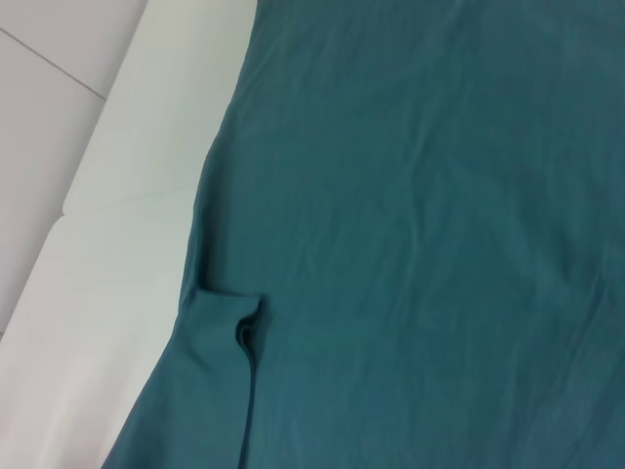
[request] Distance of the surface at column 274, row 118 from the lens? Use a full sentence.
[reply] The depth of the surface at column 274, row 118 is 584 millimeters.
[request] At what distance from the camera does the surface at column 60, row 190 appear? Use a full sentence.
[reply] The surface at column 60, row 190 appears at a camera distance of 889 millimeters.
[request] How far from the camera would you say the surface at column 383, row 18 is? Use a full sentence.
[reply] The camera is separated from the surface at column 383, row 18 by 539 millimeters.
[request] the depth at the surface at column 126, row 396? Use a full sentence.
[reply] The surface at column 126, row 396 has a depth from the camera of 541 millimeters.
[request] What's the depth of the surface at column 183, row 416 in this frame? Use a full sentence.
[reply] Measured from the camera, the surface at column 183, row 416 is 453 millimeters away.
